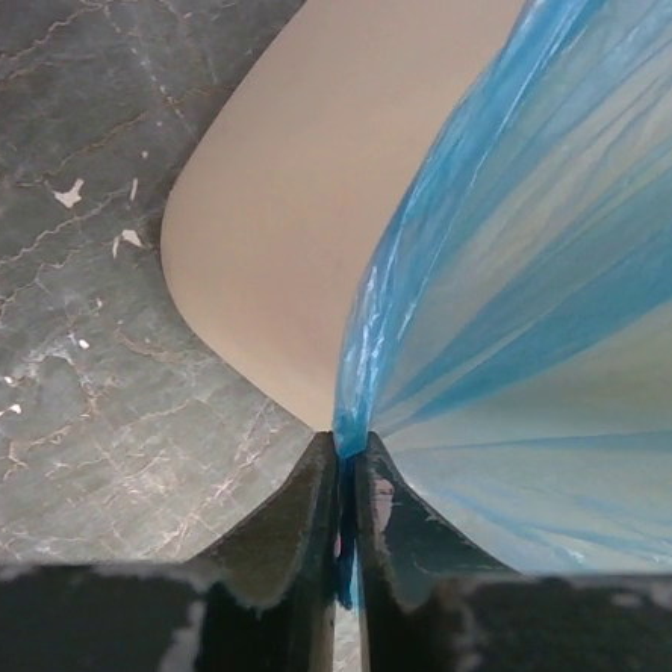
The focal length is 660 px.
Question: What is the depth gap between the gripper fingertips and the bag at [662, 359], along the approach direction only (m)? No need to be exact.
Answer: About 0.02 m

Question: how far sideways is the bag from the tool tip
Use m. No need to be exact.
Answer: Right: 0.08 m

